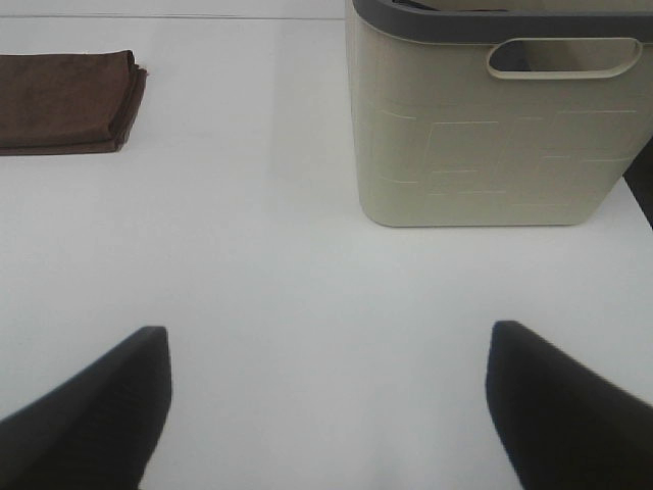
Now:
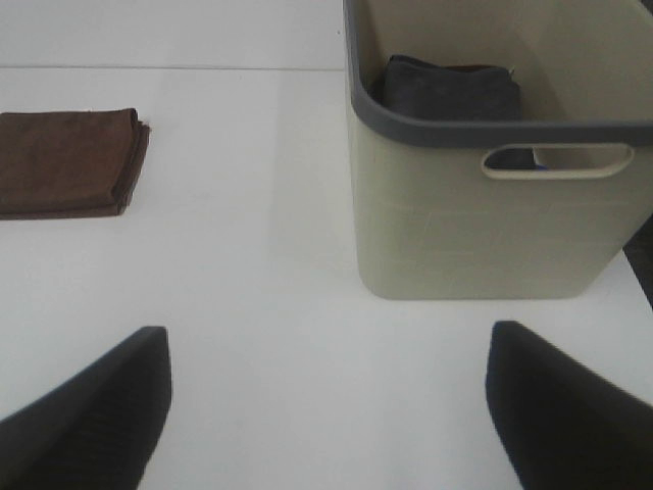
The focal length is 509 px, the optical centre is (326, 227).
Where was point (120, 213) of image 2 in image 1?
[118, 150]
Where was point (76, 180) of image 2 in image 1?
[72, 117]
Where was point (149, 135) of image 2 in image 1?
[146, 78]
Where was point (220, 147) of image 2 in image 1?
[219, 89]
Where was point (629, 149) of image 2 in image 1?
[637, 44]
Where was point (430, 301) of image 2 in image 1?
[432, 231]
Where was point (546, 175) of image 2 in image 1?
[552, 75]
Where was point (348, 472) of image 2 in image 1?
[350, 386]
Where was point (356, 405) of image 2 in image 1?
[358, 326]
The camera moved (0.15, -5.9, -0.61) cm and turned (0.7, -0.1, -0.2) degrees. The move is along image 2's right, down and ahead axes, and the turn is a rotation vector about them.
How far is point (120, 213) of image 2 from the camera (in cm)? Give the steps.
Match in image 1: (118, 150)
Lens distortion: small
Without the rotation = (118, 150) rotated by (-0.7, 0.1, 0.2) degrees = (120, 156)
Parallax in y = 156 - 213 = -57 px
Pixels from centre = 156 - 227 = -71 px
Depth = (focal length * move down - pixels from centre * move ahead) / parallax = (509 * (-5.9) - (-71) * (-0.61)) / (-57) = (-3003.1 - 43.31) / (-57) = -3046.41 / (-57) = 53.4 cm
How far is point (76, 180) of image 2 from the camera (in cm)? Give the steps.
Match in image 1: (72, 117)
Lens distortion: small
Without the rotation = (72, 117) rotated by (-0.7, 0.1, 0.2) degrees = (74, 123)
Parallax in y = 123 - 180 = -57 px
Pixels from centre = 123 - 227 = -104 px
Depth = (focal length * move down - pixels from centre * move ahead) / parallax = (509 * (-5.9) - (-104) * (-0.61)) / (-57) = (-3003.1 - 63.44) / (-57) = -3066.54 / (-57) = 53.8 cm
